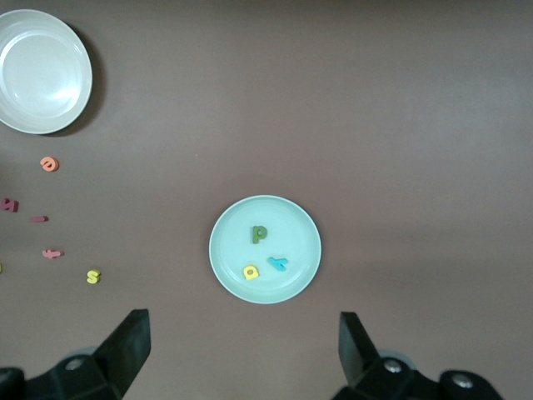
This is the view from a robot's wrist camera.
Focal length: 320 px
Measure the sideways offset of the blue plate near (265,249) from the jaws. From here, 0.9 cm right.
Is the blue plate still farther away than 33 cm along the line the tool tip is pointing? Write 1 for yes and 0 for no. 1
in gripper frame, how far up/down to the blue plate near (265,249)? Shift 7.7 cm down.
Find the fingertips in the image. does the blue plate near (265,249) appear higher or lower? The blue plate near (265,249) is higher in the image.
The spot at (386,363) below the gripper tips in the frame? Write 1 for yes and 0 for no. 1.
